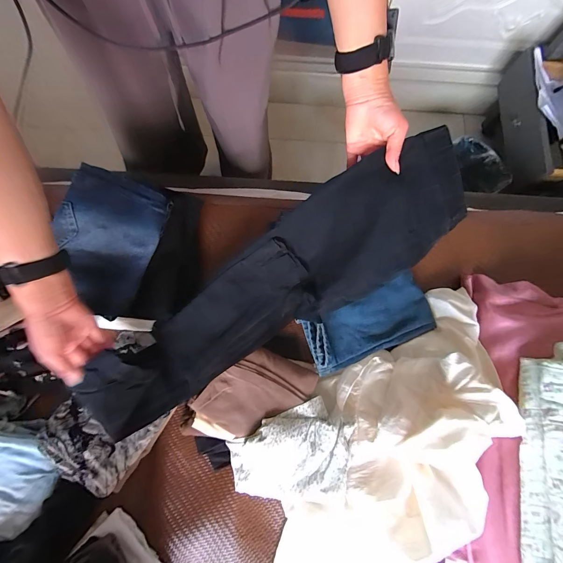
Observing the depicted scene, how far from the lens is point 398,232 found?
0.433m

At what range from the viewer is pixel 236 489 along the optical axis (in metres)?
0.527

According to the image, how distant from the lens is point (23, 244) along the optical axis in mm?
332

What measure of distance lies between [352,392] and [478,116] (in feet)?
3.632

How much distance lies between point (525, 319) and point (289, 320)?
0.436 meters

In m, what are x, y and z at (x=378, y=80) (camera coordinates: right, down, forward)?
(0.123, -0.254, 0.375)

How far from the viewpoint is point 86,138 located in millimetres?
1374

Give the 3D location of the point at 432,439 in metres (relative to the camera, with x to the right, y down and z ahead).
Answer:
(0.228, 0.239, 0.451)

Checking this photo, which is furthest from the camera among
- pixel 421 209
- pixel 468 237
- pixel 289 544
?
pixel 468 237

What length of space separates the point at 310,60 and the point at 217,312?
1034 millimetres

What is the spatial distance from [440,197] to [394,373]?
12.30 inches

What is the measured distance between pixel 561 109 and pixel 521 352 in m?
0.729

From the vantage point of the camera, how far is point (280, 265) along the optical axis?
1.768 feet

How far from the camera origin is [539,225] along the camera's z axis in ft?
2.153

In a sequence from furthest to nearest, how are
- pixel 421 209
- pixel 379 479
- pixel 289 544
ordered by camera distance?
pixel 289 544 > pixel 379 479 > pixel 421 209

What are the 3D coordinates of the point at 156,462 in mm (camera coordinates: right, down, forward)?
(-238, 344, 565)

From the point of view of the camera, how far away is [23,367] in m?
0.555

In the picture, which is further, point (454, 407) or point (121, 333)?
point (121, 333)

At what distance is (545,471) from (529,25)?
3.663ft

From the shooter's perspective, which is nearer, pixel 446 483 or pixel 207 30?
pixel 207 30

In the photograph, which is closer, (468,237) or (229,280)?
(229,280)

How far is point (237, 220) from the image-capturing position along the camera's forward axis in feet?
2.174

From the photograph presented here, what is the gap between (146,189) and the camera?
511mm
